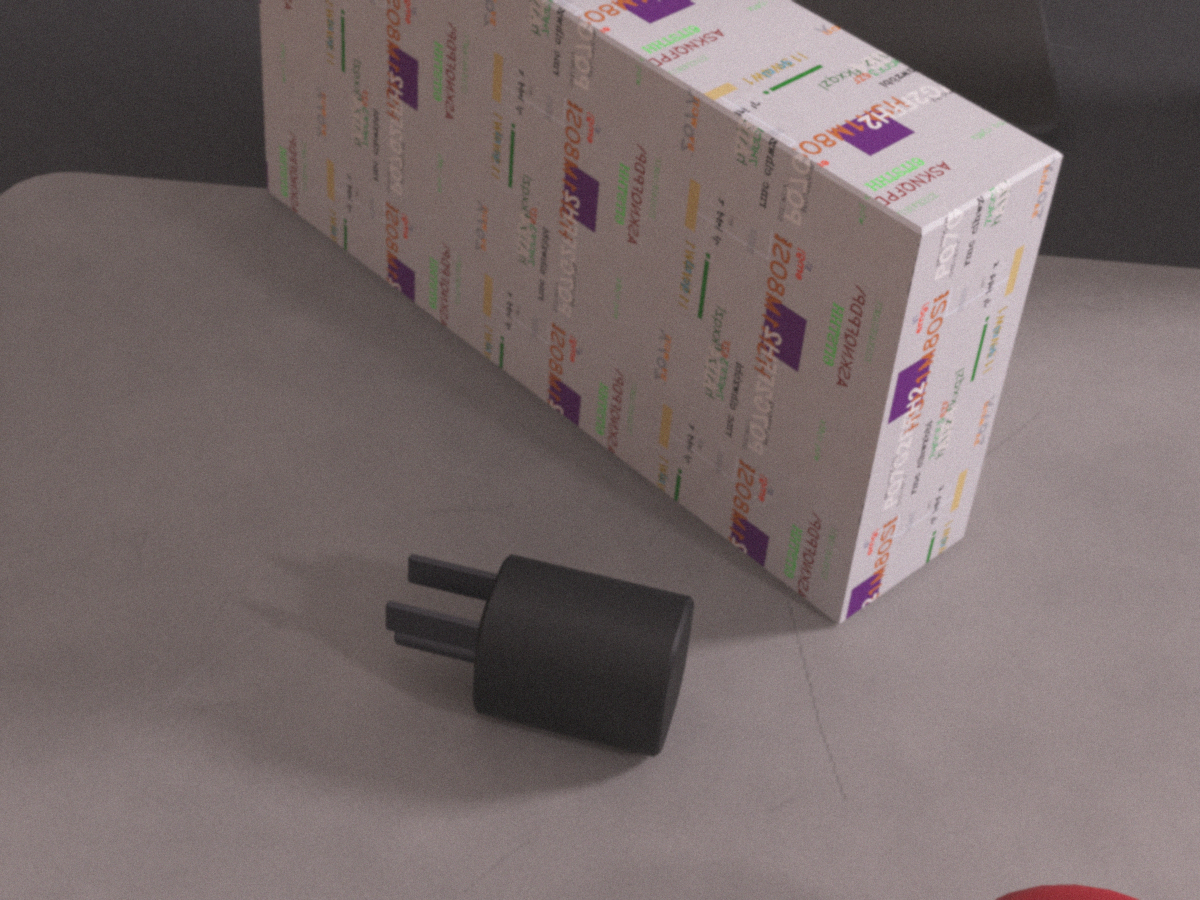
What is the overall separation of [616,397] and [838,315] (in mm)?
75

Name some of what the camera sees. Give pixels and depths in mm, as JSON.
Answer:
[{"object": "box", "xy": [688, 245], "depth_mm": 400}]

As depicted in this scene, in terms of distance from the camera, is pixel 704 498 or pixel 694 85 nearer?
pixel 694 85

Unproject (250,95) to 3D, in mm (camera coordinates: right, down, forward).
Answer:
(-90, -92, 544)

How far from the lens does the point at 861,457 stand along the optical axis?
389 mm

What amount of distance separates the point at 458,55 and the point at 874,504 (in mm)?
125

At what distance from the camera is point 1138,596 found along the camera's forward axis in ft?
1.408

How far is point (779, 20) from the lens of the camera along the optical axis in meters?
0.401

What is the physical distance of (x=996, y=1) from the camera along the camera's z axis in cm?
59.1

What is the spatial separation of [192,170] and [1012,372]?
0.204m

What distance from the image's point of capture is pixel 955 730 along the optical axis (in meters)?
0.399

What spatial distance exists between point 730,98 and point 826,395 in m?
0.057

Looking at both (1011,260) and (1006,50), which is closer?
(1011,260)

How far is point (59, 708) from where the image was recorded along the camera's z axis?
1.270 feet

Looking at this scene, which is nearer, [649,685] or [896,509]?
[649,685]

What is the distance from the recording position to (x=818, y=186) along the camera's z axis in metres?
0.366

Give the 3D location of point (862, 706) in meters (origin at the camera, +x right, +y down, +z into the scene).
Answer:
(0.050, 0.049, 0.402)

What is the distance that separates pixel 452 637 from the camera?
382 mm
